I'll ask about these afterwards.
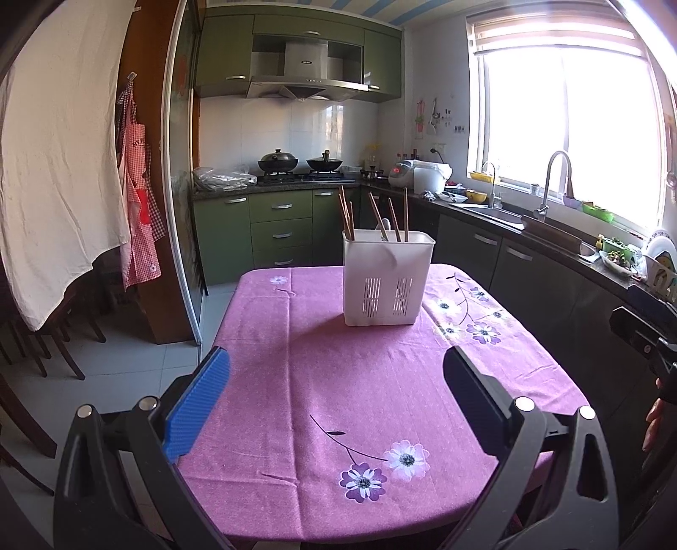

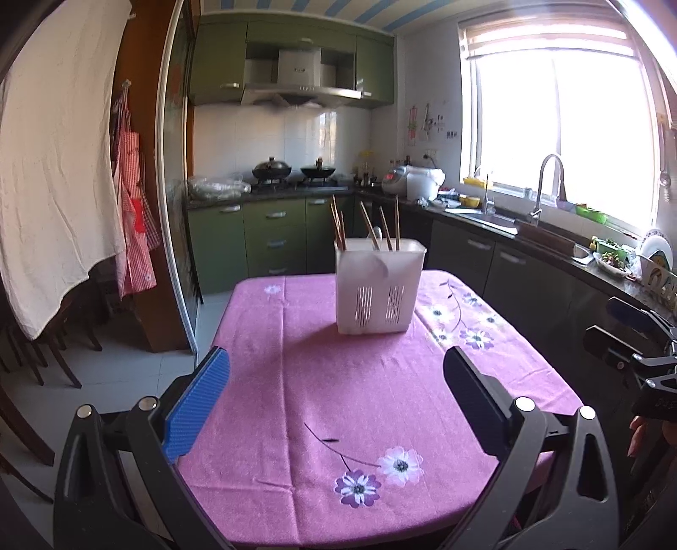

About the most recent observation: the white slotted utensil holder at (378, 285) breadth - 138 mm
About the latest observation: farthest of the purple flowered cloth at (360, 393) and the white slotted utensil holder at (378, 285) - The white slotted utensil holder
